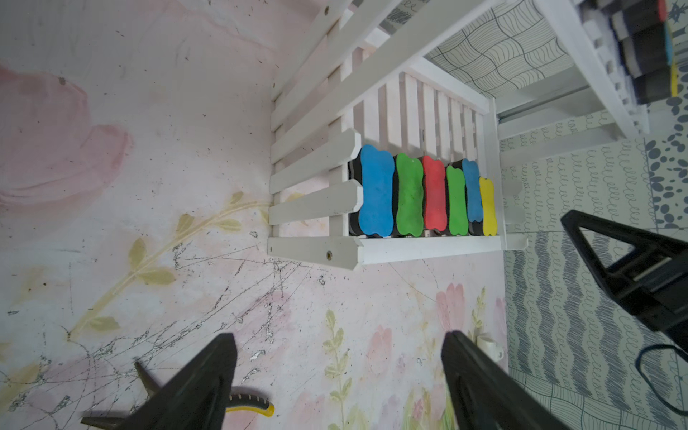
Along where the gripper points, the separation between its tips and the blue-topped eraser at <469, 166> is 22 cm.
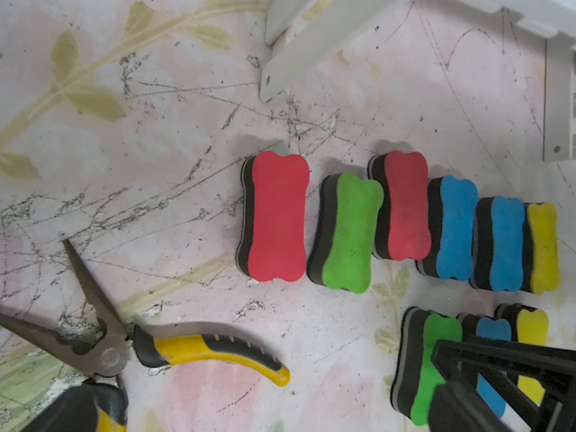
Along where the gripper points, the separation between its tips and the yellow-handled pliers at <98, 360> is 7 cm.
